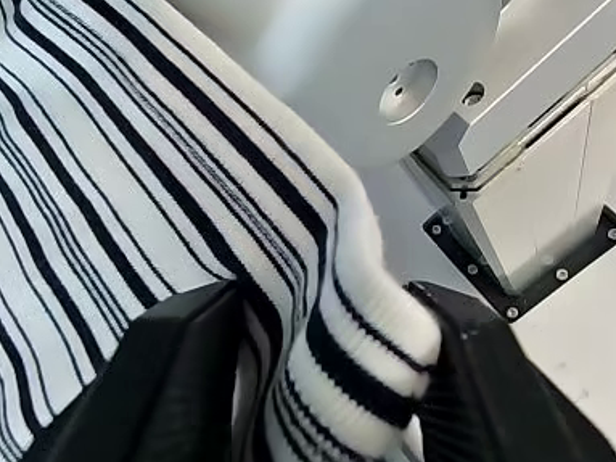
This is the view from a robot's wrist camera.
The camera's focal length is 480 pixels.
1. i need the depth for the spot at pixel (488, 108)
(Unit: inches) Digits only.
6.5
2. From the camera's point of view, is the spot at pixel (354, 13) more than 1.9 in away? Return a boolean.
true
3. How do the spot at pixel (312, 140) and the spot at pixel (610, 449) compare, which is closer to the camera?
spot at pixel (610, 449)
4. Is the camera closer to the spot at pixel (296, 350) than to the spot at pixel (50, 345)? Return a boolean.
true
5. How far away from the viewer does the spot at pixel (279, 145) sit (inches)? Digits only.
3.7
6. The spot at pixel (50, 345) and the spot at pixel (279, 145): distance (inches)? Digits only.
2.8
